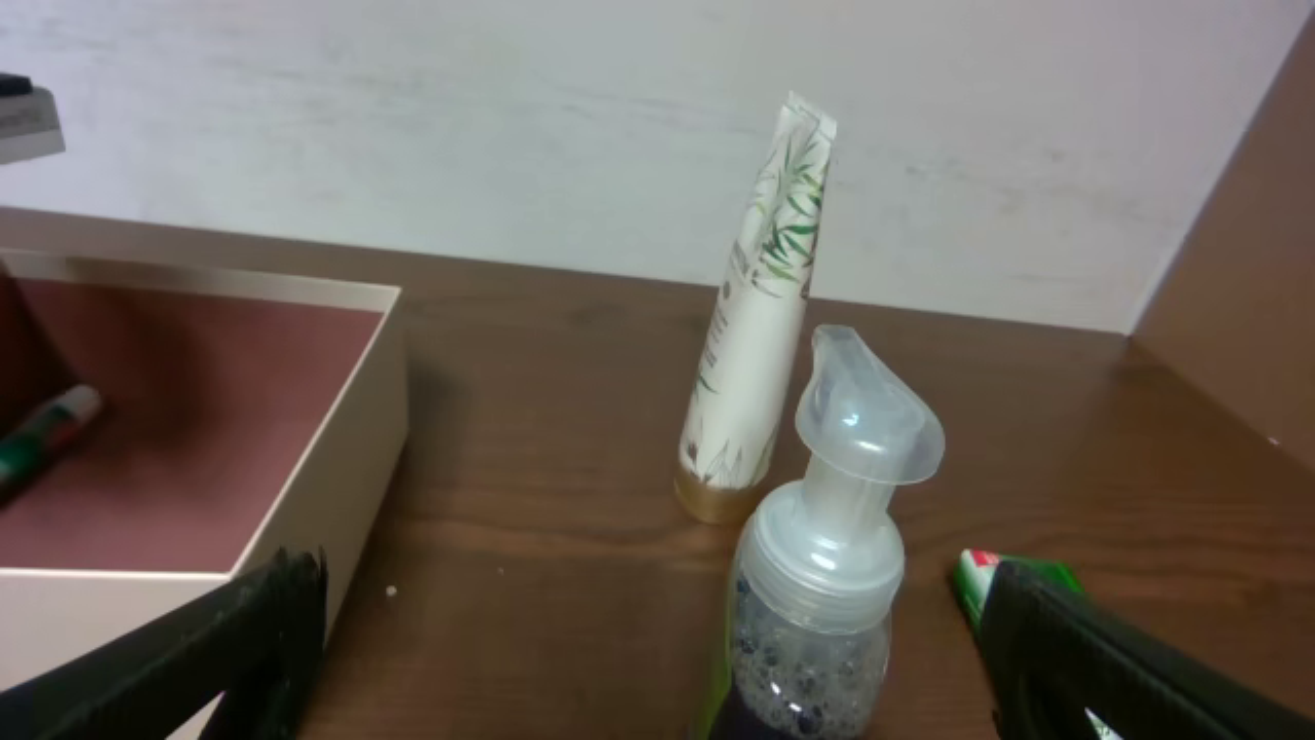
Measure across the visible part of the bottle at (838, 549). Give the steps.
Actual size ≈ 4.2 cm
Edges: (746, 525), (903, 566)
Apparent size = √((903 − 746)² + (566 − 525)²) = 162 px
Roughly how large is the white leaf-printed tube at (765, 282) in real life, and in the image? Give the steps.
Actual size ≈ 20.5 cm
Edges: (708, 520), (809, 106)
Apparent size = √((809 − 708)² + (520 − 106)²) = 426 px
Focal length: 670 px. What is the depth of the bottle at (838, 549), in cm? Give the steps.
Distance from the camera = focal length × actual size ÷ apparent size = 670 × 4.2 ÷ 162 = 17.4 cm
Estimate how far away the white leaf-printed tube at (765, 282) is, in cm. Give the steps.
Distance from the camera = focal length × actual size ÷ apparent size = 670 × 20.5 ÷ 426 = 32.2 cm
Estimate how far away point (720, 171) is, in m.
0.57
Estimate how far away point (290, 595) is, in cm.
8.7
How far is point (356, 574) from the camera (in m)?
0.29
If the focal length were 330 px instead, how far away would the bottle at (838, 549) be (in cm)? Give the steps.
Distance from the camera = focal length × actual size ÷ apparent size = 330 × 4.2 ÷ 162 = 8.6 cm
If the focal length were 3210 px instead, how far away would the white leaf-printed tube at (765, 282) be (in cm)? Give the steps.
Distance from the camera = focal length × actual size ÷ apparent size = 3210 × 20.5 ÷ 426 = 154.5 cm
